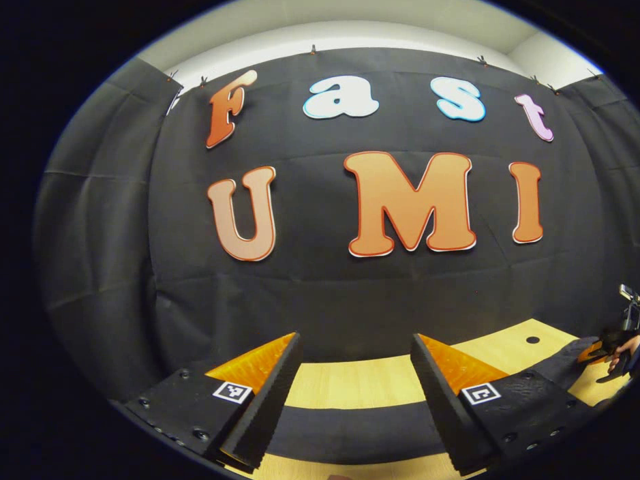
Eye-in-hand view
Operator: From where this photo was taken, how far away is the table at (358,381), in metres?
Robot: 0.454 metres from the camera.
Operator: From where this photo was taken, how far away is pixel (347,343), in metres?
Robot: 0.566 metres from the camera.
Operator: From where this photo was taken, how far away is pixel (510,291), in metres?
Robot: 0.473 metres from the camera.
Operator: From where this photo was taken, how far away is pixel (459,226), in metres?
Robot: 0.505 metres from the camera.
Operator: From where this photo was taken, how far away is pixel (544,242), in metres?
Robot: 0.397 metres from the camera.
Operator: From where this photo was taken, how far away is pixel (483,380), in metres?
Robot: 0.056 metres from the camera.
